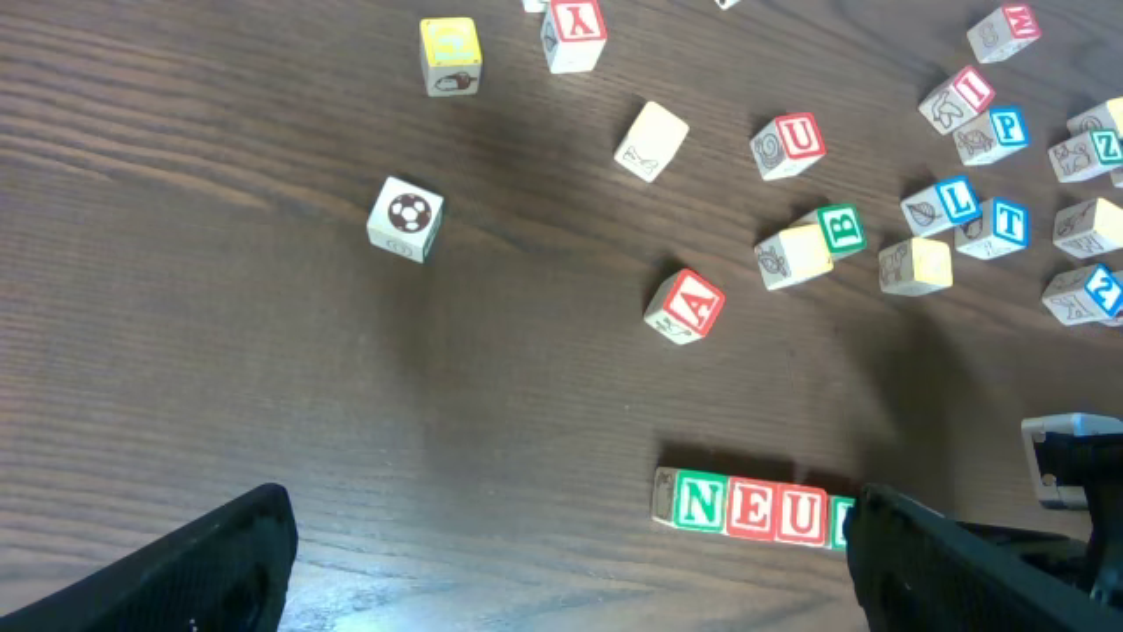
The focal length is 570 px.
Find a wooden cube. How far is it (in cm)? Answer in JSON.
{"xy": [790, 148], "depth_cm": 35.5}
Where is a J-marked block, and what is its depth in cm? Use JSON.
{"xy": [688, 301], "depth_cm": 31.7}
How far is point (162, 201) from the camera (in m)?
0.292
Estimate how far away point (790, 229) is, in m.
0.343
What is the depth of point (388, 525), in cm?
28.6
